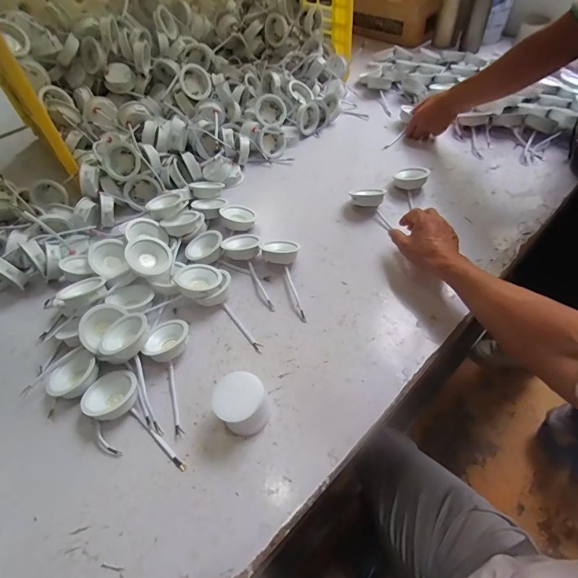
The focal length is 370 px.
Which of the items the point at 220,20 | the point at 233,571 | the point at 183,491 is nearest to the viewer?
the point at 233,571

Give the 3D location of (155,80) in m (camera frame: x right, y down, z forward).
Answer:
(-0.334, -0.523, 0.920)

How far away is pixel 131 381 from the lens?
50.8 cm

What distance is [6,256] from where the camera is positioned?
641 millimetres

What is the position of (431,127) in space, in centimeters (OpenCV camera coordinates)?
(31.9, -36.2, 82.1)

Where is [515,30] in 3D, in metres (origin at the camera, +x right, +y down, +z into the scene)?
(0.735, -0.839, 1.195)

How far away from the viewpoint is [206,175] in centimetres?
80.2

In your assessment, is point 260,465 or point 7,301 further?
point 7,301

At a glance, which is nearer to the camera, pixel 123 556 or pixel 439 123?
pixel 123 556

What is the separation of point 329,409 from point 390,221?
15.06 inches

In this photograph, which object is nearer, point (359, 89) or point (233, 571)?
point (233, 571)

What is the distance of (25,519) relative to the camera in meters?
0.424

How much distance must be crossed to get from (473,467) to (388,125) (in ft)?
3.351

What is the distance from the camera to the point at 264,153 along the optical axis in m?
0.847

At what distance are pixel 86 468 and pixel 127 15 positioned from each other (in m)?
0.993

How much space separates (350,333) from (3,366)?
52.5 cm

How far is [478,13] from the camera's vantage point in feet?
3.782

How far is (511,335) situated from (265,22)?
1.003m

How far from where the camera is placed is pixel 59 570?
1.288ft

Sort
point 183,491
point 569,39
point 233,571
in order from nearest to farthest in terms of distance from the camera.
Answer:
point 233,571, point 183,491, point 569,39

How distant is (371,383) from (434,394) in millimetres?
948

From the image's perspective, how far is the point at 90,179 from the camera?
2.354 feet

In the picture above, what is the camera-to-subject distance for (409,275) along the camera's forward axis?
0.607 m
